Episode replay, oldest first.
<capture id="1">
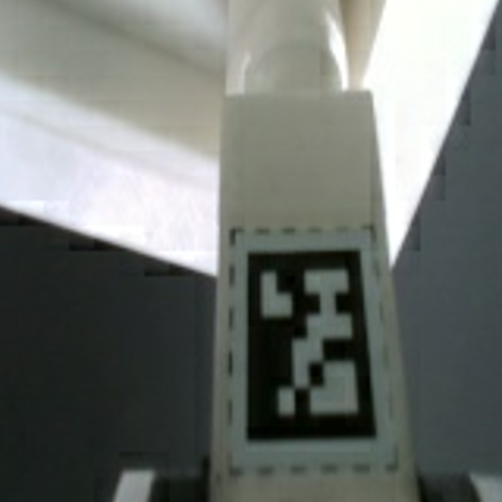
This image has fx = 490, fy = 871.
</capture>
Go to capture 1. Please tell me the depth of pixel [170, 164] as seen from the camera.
approx. 5.7 inches
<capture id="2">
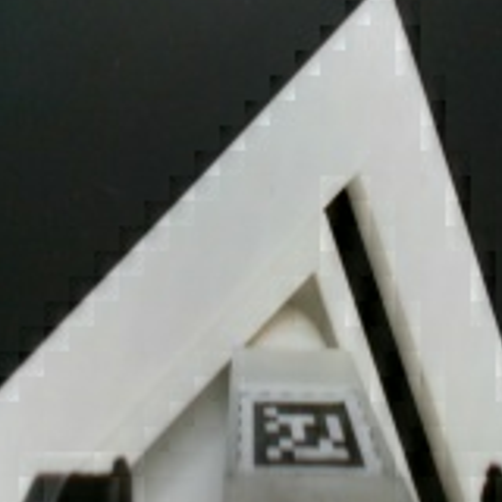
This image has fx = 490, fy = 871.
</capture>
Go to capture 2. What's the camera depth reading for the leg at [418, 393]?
approx. 5.2 inches
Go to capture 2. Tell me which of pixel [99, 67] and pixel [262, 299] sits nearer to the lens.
pixel [262, 299]
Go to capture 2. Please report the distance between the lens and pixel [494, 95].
approx. 6.0 inches
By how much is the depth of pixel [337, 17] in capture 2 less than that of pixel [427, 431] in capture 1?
3.5 inches
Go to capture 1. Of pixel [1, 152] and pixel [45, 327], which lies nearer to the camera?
pixel [1, 152]
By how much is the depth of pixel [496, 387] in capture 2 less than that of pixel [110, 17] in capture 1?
1.0 inches
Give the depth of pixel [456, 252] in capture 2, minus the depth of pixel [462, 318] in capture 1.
-3.3 inches
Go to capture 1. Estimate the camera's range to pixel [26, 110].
approx. 5.3 inches
